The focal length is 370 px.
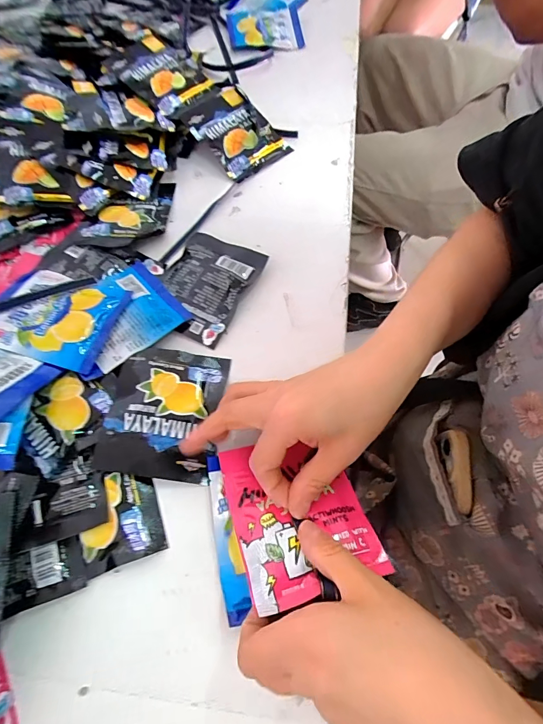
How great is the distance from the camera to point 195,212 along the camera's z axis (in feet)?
1.326

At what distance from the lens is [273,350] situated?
0.335 m

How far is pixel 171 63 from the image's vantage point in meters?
0.441

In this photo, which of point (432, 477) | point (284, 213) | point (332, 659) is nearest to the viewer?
point (332, 659)

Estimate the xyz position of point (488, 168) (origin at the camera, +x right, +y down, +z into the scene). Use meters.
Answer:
(0.167, -0.149, 0.284)

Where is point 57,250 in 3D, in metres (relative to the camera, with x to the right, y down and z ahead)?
(-0.212, -0.111, 0.363)

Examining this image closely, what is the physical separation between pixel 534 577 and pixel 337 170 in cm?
42.9

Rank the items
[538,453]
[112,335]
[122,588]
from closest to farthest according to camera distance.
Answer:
1. [538,453]
2. [122,588]
3. [112,335]

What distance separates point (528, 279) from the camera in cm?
26.6

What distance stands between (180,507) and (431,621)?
0.175m

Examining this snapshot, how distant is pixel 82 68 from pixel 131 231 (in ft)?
0.806

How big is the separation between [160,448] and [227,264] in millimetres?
181

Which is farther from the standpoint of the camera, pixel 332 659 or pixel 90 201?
pixel 90 201

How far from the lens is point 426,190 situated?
0.730m

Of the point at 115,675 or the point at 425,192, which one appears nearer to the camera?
the point at 115,675

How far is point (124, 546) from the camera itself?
263 mm

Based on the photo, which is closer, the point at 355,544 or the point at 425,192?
the point at 355,544

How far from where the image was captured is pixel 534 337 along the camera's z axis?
23.9cm

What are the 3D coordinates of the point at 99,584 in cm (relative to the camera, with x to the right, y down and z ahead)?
(-11.8, 15.3, 25.9)

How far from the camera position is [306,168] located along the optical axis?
433 millimetres

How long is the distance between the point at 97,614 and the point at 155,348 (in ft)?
0.639

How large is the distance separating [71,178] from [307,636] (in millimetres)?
442

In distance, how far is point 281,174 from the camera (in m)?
0.423
